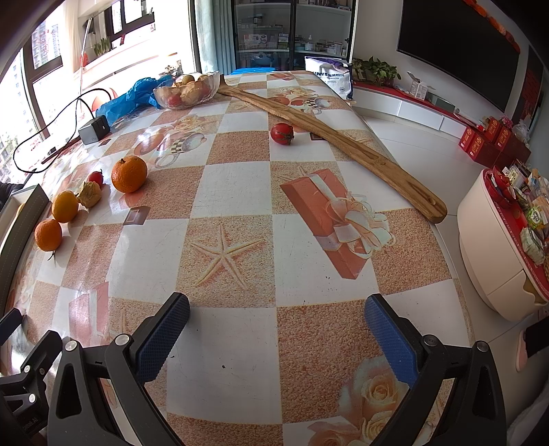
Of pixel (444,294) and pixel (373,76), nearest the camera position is pixel (444,294).
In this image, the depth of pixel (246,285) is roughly 118 mm.
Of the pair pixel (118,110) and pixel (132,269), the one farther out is pixel (118,110).
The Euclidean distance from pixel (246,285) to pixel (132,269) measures 82 mm.
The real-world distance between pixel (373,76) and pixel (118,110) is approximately 1957 mm.
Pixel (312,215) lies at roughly 148 mm from the camera.
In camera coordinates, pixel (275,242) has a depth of 135 mm.
